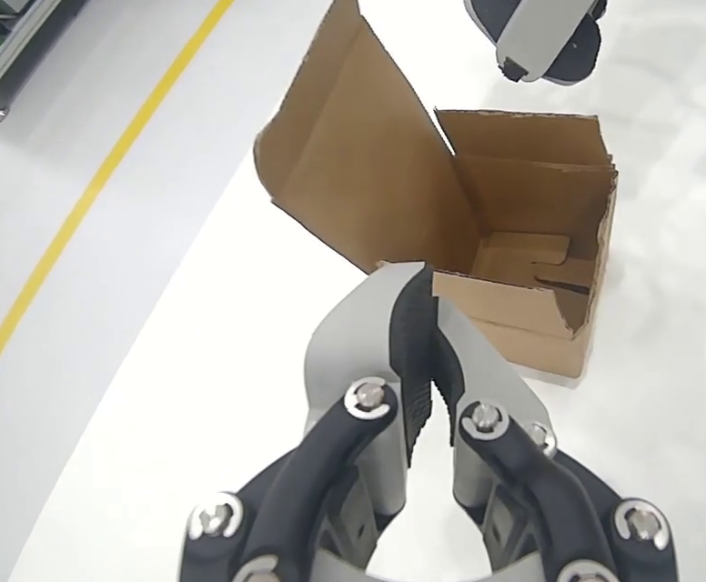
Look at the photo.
Q1. Could you check which is nearer to the camera, the spot at x=651, y=386 or the spot at x=672, y=113? Format: JSON
A1. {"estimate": "spot at x=651, y=386"}

Q2. What's the distance to the spot at x=182, y=163 from the camera position, in m? No need to be exact. Format: JSON
A2. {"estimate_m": 1.58}

Q3. I want the one farther from the camera, the spot at x=277, y=431 or the spot at x=169, y=352. Format: JSON
A3. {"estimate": "spot at x=169, y=352"}

Q4. Tell me the distance from the viewpoint to the spot at x=311, y=545. (Unit: m) No need to be exact. Format: JSON
A4. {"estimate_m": 0.07}

